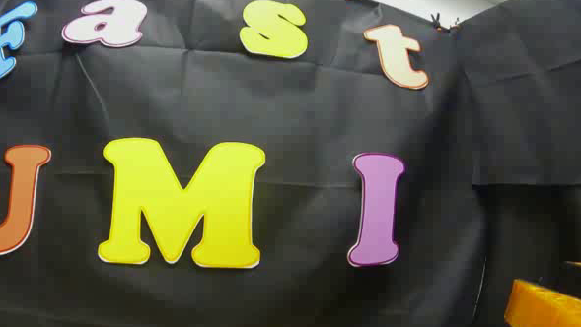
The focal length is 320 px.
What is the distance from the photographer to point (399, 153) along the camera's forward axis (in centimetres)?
77.4

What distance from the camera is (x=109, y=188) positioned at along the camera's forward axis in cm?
54.4

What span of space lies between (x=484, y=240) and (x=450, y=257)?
0.127 metres

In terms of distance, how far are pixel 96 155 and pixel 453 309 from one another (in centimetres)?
96.3

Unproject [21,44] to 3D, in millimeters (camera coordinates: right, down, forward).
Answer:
(-667, -429, 569)

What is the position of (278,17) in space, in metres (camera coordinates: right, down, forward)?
(-0.006, -0.460, 0.788)

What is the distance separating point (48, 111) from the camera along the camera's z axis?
54.8 centimetres

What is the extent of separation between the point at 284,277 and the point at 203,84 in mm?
503

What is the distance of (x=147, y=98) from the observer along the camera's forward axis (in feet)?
2.029

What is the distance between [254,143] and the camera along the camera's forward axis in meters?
0.658

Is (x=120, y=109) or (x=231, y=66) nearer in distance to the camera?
(x=120, y=109)

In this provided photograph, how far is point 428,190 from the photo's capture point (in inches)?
31.00

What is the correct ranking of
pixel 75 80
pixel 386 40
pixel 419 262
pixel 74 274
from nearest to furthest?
pixel 74 274 → pixel 75 80 → pixel 419 262 → pixel 386 40

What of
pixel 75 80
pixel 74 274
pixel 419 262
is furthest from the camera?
pixel 419 262

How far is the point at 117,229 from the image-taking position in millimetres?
525

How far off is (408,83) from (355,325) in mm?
744

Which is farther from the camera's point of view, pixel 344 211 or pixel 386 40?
pixel 386 40

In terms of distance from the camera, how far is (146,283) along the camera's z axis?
1.702 feet

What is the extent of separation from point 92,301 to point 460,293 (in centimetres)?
89.8

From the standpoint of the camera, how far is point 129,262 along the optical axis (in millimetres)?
516

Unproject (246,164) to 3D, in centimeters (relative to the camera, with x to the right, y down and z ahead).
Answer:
(-8.9, 0.3, 63.5)

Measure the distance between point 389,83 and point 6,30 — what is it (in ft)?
3.587

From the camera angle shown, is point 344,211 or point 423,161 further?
point 423,161
